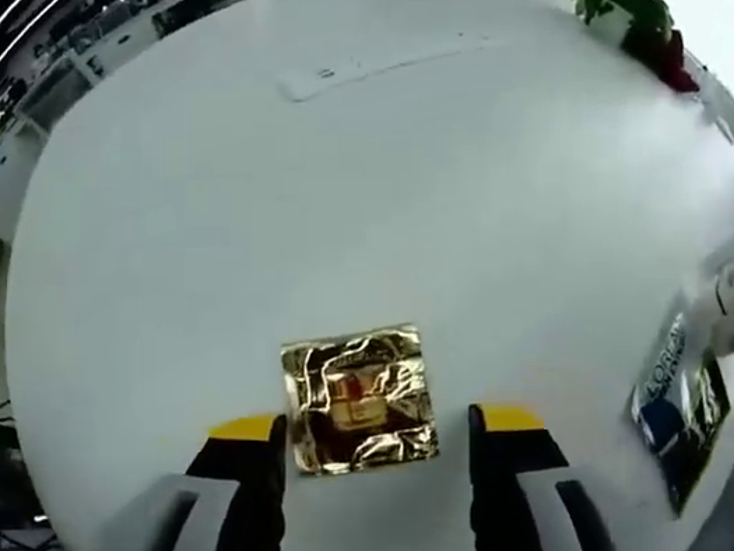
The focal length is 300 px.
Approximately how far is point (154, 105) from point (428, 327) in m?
0.372

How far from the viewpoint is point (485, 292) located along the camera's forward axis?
141 mm

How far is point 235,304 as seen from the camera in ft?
0.469

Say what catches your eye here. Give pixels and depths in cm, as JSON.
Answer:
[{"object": "gold foil packet", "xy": [360, 399], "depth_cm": 12.4}, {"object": "white table", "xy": [379, 189], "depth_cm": 16.7}]

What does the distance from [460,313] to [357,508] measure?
105 mm

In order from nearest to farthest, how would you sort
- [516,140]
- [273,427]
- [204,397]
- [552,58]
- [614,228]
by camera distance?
[273,427] < [204,397] < [614,228] < [516,140] < [552,58]

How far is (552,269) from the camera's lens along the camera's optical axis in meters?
0.144

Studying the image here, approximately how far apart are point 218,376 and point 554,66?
0.460 m

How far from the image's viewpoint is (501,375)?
0.408ft

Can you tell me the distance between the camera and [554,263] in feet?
0.476

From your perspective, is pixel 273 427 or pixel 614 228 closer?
pixel 273 427

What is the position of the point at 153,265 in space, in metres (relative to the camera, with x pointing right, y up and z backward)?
(-0.137, 0.006, -0.154)

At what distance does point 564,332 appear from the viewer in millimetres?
130

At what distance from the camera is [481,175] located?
0.170 metres

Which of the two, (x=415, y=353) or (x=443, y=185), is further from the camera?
(x=443, y=185)

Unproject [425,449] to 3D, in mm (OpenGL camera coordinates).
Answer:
(26, -77, -113)

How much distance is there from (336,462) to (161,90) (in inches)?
16.85

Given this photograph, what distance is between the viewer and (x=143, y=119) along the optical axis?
0.228 meters
